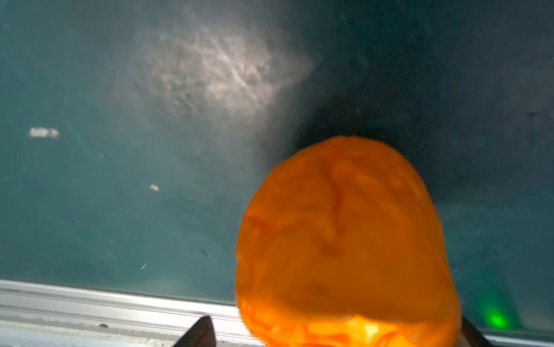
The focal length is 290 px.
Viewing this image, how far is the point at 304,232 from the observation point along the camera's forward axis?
0.231 ft

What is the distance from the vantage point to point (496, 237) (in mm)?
112

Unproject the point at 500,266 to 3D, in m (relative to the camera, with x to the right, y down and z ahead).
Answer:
(0.108, 0.042, 0.122)

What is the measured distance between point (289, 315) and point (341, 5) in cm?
7.3

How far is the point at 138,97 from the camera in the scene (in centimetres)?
10.7

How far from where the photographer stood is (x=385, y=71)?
0.081 meters

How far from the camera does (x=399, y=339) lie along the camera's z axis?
0.061 metres

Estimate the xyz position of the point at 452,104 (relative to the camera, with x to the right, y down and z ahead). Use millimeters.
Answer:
(55, -20, 82)

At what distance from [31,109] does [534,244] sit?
0.208 m

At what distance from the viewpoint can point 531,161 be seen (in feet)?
0.285

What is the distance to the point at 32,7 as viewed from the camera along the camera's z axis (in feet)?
0.313

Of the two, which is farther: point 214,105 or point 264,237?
point 214,105

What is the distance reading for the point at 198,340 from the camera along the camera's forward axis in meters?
0.094

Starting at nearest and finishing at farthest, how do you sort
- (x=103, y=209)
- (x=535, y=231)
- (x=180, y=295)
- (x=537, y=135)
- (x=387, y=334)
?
(x=387, y=334), (x=537, y=135), (x=535, y=231), (x=103, y=209), (x=180, y=295)

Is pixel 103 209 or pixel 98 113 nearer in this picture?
pixel 98 113

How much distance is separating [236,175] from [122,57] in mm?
51

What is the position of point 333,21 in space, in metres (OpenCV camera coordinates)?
(0.016, -0.038, 0.077)

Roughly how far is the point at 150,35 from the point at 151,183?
0.203ft

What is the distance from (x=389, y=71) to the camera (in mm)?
81

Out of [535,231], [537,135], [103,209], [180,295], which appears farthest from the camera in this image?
[180,295]

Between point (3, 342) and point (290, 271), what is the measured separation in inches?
15.58

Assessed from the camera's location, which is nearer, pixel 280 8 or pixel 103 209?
pixel 280 8
